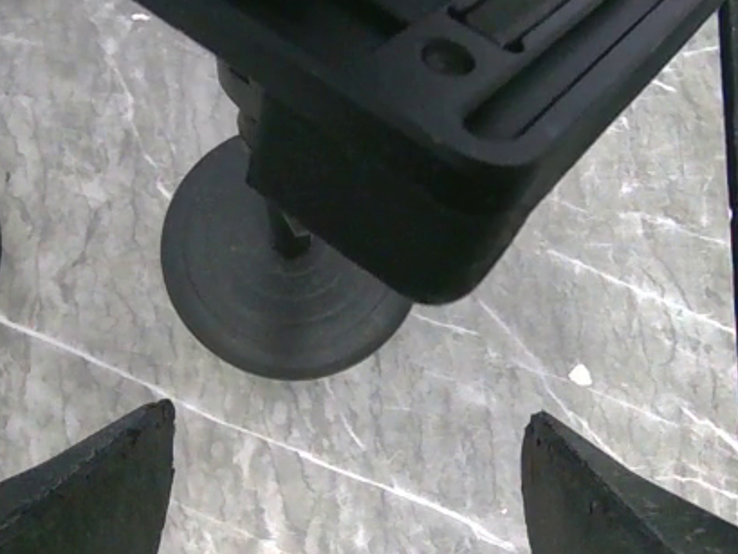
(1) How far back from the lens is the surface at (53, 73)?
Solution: 37.1 cm
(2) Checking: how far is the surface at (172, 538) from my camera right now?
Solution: 32.4 cm
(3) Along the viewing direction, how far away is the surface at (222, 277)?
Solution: 33.7 cm
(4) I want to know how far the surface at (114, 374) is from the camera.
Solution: 34.0 cm
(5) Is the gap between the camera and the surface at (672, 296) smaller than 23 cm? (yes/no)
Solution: no
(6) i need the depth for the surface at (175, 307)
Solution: 33.9 cm
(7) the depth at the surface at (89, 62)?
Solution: 37.3 cm
